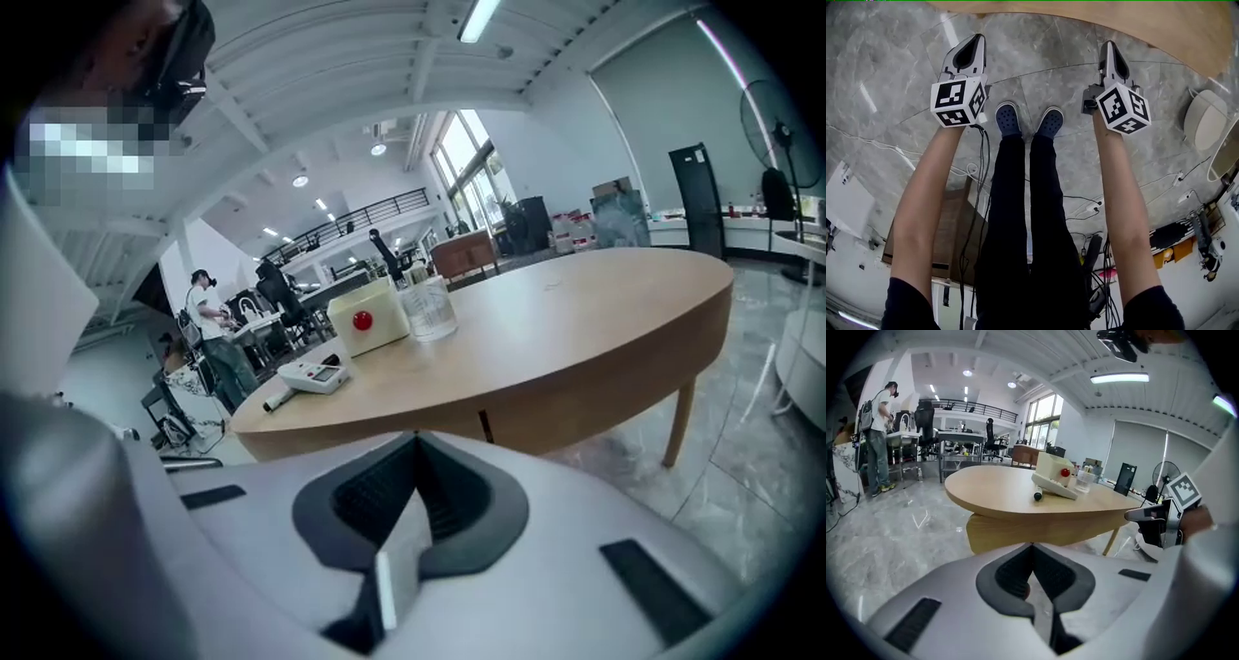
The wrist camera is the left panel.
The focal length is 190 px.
<question>the depth at point column 522, row 391? Reply in plain English.</question>
<answer>I'd estimate 4.8 inches.</answer>
<question>What is the Euclidean distance between the white handset @ column 315, row 374 and point column 522, row 391? Reply in plain English.</question>
<answer>Around 9.2 inches, point to point.</answer>
<question>What's the distance from my viewpoint to the white handset @ column 315, row 374? Reply in plain English.</question>
<answer>Its depth is about 9.3 inches.</answer>
<question>Give me the depth of point column 433, row 340. Reply in plain English.</question>
<answer>Looks like 10.1 inches.</answer>
<question>I want to know how far point column 528, row 260 is from the camera. Reply in plain English.</question>
<answer>Somewhere near 92.5 inches.</answer>
